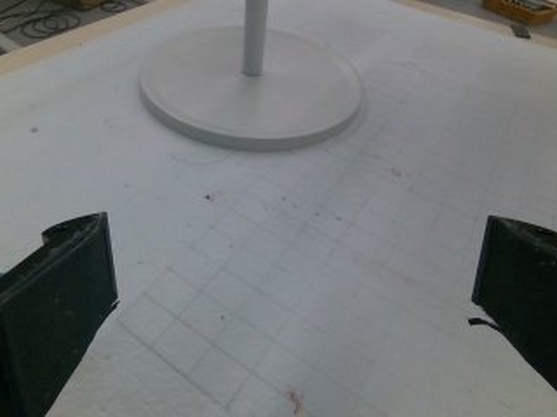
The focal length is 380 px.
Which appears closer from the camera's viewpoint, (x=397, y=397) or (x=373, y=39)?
(x=397, y=397)

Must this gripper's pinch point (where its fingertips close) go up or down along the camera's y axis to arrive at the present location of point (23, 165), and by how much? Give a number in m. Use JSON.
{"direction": "up", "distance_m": 0.038}

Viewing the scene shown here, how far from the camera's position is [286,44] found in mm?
409

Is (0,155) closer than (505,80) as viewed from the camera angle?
Yes

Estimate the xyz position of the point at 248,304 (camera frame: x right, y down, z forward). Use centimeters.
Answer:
(-1.7, 5.3, 20.5)

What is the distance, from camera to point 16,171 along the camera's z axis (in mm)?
251

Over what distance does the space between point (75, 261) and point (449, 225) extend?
0.251 meters

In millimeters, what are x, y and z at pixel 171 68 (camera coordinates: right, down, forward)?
(-100, -131, 347)

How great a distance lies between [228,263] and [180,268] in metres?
0.028

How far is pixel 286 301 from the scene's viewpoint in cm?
21.0

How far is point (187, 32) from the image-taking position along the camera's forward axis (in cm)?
43.4

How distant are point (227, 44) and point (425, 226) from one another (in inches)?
10.77

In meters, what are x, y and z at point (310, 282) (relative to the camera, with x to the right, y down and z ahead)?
(0.018, 0.043, 0.221)

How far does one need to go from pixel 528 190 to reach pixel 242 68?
0.871ft

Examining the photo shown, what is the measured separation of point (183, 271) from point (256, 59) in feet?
0.720

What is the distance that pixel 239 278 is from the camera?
0.216 meters

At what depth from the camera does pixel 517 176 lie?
0.317m

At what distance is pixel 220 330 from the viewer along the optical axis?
193mm

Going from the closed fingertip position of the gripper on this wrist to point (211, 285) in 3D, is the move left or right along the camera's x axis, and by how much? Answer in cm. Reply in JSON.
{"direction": "left", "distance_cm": 4.1}

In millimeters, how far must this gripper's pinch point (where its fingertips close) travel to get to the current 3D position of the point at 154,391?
111

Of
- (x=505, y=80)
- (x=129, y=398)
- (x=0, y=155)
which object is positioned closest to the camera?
(x=129, y=398)

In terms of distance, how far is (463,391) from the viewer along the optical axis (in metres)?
0.189

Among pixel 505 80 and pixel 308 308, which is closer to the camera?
pixel 308 308

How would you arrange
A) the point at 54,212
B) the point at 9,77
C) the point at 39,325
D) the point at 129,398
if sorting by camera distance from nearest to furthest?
the point at 39,325
the point at 129,398
the point at 54,212
the point at 9,77

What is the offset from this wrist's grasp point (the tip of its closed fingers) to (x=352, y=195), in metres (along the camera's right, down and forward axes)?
(0.050, -0.017, 0.162)

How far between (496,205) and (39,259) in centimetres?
30.2

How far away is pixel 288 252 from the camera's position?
9.18 inches
